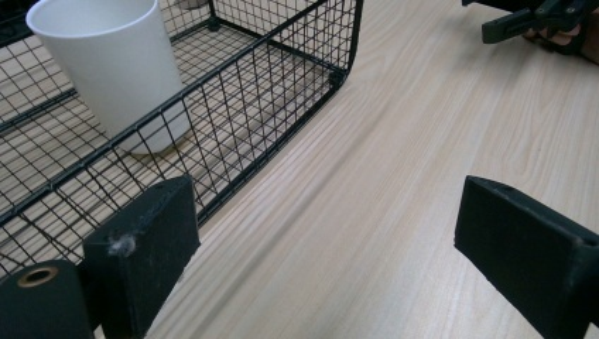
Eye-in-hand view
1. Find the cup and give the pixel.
<113, 67>
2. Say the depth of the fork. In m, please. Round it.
This photo doesn't show any fork.
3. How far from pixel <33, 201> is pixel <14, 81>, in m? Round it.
0.29 m
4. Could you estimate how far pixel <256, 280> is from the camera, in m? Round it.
0.20 m
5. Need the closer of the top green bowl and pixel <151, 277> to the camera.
I can't see the top green bowl here.
